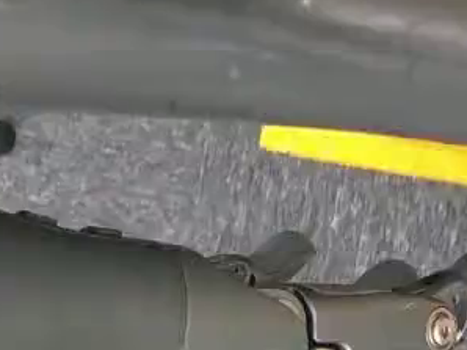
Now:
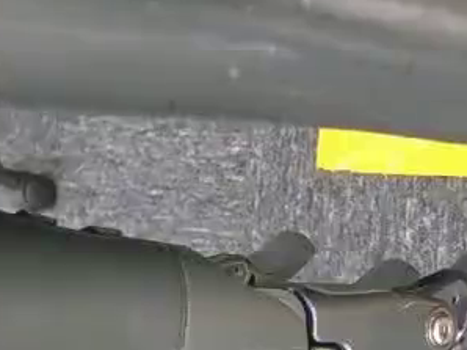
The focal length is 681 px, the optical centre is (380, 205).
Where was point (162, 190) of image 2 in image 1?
[115, 150]
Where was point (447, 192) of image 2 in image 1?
[374, 184]
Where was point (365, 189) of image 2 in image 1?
[301, 172]
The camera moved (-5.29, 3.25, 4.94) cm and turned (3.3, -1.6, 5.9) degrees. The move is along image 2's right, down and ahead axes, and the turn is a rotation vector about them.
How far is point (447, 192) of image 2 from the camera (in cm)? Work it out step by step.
In image 1: (374, 184)
Lens distortion: small
Corrected for the turn = (374, 184) rotated by (-3.3, 1.6, -5.9) degrees = (393, 223)
Disparity in x = 393 − 447 = -54 px
Pixels from centre = 393 − 380 = 13 px
Depth = (focal length × move right − pixels from centre × move ahead) / disparity = (681 × (-5.29) − 13 × 4.94) / (-54) = (-3602.49 − 64.22) / (-54) = -3666.71 / (-54) = 67.9 cm
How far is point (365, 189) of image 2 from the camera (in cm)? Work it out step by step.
In image 1: (301, 172)
Lens distortion: small
Corrected for the turn = (301, 172) rotated by (-3.3, 1.6, -5.9) degrees = (319, 219)
Disparity in x = 319 − 365 = -46 px
Pixels from centre = 319 − 380 = -61 px
Depth = (focal length × move right − pixels from centre × move ahead) / disparity = (681 × (-5.29) − (-61) × 4.94) / (-46) = (-3602.49 − (-301.34)) / (-46) = -3301.15 / (-46) = 71.8 cm
